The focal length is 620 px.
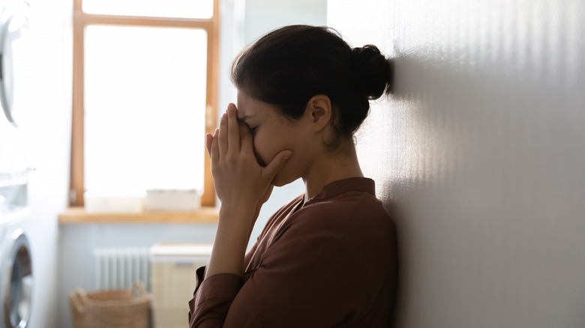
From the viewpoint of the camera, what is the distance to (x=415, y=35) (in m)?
0.88

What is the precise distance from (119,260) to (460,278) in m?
3.45

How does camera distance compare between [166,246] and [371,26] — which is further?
[166,246]

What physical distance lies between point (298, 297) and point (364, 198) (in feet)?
0.65

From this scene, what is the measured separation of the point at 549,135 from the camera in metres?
0.48

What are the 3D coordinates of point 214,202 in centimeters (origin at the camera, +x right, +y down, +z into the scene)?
(-53, 26, 420)

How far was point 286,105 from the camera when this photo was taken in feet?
3.26

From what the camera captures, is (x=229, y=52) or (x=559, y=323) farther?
(x=229, y=52)

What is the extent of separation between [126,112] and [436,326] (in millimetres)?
3615

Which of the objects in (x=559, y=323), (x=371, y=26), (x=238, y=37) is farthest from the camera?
(x=238, y=37)

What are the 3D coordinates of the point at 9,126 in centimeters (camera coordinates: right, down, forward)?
(-121, -16, 265)

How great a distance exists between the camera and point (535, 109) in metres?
0.50

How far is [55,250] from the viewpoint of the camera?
368 cm

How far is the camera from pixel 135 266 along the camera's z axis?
387 cm

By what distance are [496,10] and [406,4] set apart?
1.11 feet

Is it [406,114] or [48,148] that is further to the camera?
[48,148]

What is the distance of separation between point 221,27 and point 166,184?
1111mm

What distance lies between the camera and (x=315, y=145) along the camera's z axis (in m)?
1.04

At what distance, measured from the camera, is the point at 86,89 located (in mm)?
4059

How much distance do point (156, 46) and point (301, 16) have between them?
1215 mm

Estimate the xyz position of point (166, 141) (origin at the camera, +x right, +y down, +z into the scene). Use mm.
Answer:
(-849, -149, 4160)

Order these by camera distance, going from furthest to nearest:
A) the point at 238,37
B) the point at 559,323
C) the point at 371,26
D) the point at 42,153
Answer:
the point at 238,37
the point at 42,153
the point at 371,26
the point at 559,323

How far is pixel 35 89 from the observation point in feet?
10.4
